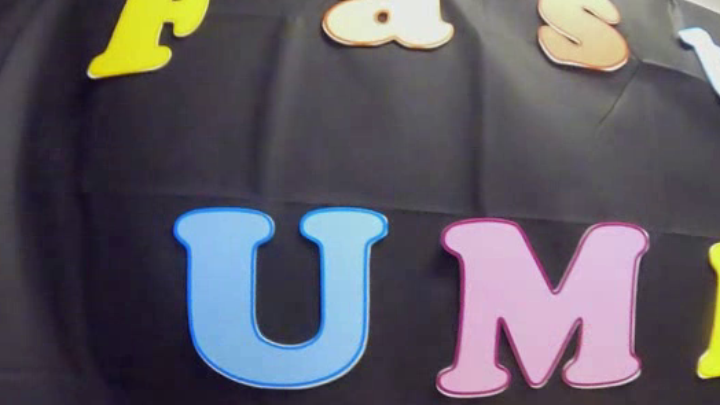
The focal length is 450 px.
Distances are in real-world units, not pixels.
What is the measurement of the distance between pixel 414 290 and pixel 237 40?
57.3cm

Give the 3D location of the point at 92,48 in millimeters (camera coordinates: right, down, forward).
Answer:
(-549, -378, 731)

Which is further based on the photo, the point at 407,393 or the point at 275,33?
the point at 275,33

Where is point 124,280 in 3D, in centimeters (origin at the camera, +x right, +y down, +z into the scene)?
(-39.8, 13.4, 65.0)

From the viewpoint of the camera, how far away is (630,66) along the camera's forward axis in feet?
2.271

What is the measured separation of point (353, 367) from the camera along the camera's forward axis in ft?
2.021

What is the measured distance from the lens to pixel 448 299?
62.8 centimetres

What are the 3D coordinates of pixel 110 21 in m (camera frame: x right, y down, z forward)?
(-0.525, -0.451, 0.742)

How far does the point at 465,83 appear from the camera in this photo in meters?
0.692

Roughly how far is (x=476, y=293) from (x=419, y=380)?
0.580 feet

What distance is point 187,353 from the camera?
24.70 inches

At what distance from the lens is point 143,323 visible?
638mm

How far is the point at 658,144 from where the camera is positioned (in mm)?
656

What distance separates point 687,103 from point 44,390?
1369mm

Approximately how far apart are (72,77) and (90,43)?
0.091 m

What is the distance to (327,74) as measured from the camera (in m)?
0.699

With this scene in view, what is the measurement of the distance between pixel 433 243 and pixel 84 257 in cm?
59.9

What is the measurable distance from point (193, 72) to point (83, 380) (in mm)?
654

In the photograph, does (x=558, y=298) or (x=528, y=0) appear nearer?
(x=558, y=298)

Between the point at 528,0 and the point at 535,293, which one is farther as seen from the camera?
the point at 528,0

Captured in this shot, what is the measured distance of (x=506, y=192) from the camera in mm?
657
